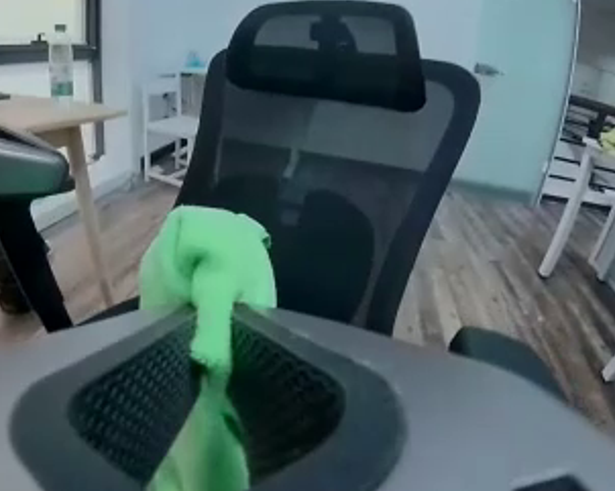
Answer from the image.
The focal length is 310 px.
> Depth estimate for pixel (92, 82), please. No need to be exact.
150cm
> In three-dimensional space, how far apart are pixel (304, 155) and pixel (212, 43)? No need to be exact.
242cm
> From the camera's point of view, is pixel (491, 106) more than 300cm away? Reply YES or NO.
NO
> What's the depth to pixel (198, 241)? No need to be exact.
11cm
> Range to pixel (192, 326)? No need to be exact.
10cm
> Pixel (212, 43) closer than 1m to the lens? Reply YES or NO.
NO
